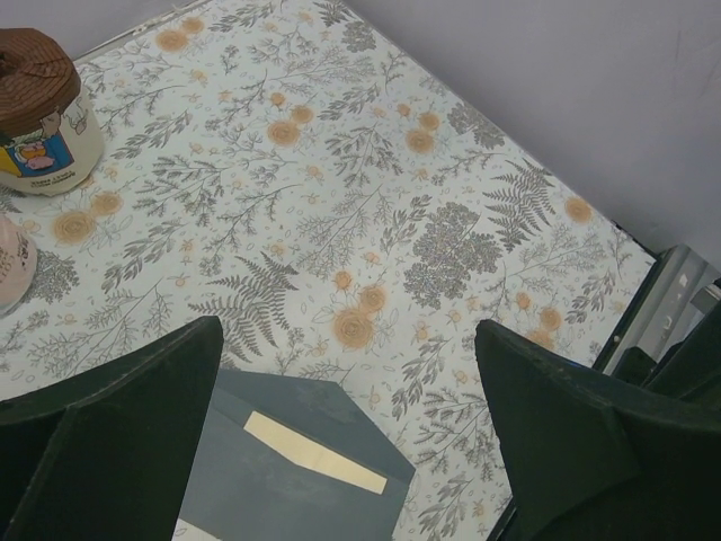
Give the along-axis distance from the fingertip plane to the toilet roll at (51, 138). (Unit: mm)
276 mm
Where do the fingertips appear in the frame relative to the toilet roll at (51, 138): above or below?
Below
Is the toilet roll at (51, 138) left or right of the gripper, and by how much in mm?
Left 281 mm
